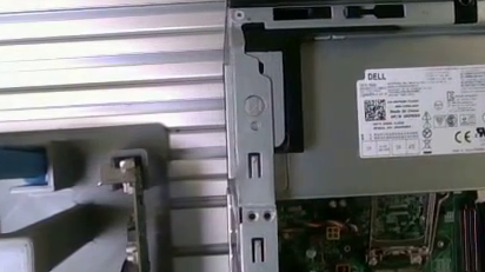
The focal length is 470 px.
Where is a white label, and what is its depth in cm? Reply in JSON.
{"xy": [442, 110], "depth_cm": 22.3}
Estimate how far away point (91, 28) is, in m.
0.376
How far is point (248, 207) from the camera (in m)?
0.208
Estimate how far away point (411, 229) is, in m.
0.367
